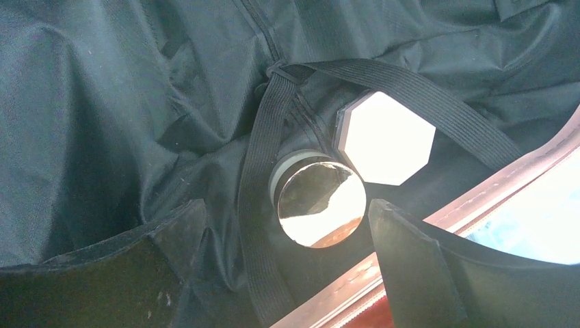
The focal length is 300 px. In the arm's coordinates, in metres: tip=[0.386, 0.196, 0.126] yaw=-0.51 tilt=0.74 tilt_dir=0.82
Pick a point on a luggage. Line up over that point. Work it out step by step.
Luggage: pixel (158, 89)
Where the gripper would land: (276, 192)
Error right in the picture ~ -0.070 m
Error up in the picture ~ 0.063 m
Picture right, in the arm's axes = (cos(yaw), sin(yaw)) = (cos(-0.51), sin(-0.51)) = (0.873, -0.488)
Picture up, in the arm's axes = (-sin(yaw), cos(yaw)) = (0.488, 0.873)
Move = error right * picture right + error up * picture up = -0.070 * (0.873, -0.488) + 0.063 * (0.488, 0.873) = (-0.030, 0.089) m
Target = tip + move = (0.386, 0.196) + (-0.030, 0.089) = (0.356, 0.285) m
Length of the move = sqrt((-0.030)**2 + 0.089**2) = 0.094 m
Lined up already (within 0.02 m)? 0.094 >= 0.02, so no
